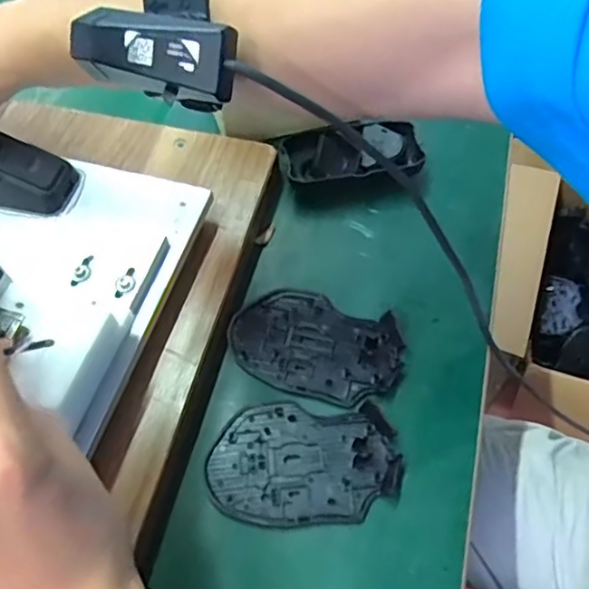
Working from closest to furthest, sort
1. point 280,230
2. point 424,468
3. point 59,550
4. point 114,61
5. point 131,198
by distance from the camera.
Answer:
point 59,550 < point 114,61 < point 424,468 < point 131,198 < point 280,230

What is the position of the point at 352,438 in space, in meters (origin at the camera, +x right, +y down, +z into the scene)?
(0.037, 0.092, 0.378)

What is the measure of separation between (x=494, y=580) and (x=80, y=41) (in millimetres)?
523

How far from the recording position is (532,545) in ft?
1.649

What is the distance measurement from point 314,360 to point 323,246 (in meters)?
0.099

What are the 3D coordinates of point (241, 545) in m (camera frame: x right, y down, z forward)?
(-0.031, 0.150, 0.359)

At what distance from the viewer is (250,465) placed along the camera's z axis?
370mm

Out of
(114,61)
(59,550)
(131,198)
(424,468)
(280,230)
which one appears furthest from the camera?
(280,230)

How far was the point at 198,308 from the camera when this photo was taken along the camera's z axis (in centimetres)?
40.3

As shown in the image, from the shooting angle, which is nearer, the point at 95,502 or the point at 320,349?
the point at 95,502

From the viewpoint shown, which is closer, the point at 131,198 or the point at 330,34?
the point at 330,34

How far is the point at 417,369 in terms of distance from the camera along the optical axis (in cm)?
40.7

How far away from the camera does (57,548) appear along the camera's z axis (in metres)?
0.229

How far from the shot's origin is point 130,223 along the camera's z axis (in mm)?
403

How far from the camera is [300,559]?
0.353 m

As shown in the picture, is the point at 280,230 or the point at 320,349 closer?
the point at 320,349

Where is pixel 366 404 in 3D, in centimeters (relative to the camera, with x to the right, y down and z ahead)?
(4.7, 7.2, 38.9)

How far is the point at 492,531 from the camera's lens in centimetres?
51.7

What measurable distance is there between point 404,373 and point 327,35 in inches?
8.83

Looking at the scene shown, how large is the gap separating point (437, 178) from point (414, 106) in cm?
19.4

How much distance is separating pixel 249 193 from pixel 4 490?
11.22 inches

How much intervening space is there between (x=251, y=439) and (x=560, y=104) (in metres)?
0.258

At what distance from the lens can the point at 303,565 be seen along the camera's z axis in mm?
351
